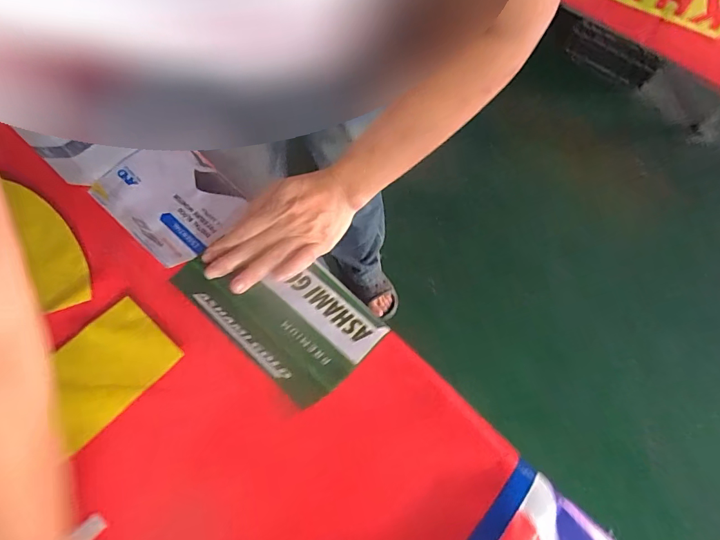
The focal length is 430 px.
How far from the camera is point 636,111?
1.54 meters

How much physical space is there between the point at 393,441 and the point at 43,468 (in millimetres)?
231

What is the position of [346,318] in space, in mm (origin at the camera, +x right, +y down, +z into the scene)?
(-12, 42, 369)

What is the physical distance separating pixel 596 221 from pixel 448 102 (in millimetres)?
1651

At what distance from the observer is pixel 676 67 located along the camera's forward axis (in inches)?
55.53

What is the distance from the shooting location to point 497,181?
201.5 cm

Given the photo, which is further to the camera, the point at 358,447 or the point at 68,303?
the point at 68,303

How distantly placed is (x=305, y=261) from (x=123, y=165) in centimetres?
22.6

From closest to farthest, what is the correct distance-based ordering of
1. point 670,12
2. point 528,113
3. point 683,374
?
point 670,12 < point 683,374 < point 528,113

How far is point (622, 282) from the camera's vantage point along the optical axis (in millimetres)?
1644

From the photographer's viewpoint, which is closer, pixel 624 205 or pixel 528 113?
pixel 624 205

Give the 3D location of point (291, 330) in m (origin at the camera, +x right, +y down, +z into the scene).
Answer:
(-0.059, 0.052, 0.365)

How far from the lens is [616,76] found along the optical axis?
159.7 cm

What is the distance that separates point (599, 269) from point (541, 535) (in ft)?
5.46

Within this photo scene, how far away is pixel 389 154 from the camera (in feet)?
1.32

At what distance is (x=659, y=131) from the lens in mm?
1480

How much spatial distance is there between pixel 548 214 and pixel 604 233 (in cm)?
25.1

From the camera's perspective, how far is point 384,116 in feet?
1.27

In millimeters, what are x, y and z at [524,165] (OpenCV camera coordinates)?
(747, -477, 1932)

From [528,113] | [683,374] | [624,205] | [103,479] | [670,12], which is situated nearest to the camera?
[103,479]

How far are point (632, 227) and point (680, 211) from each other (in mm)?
182

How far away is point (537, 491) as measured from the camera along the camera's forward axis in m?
0.31

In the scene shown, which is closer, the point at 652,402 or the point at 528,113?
the point at 652,402
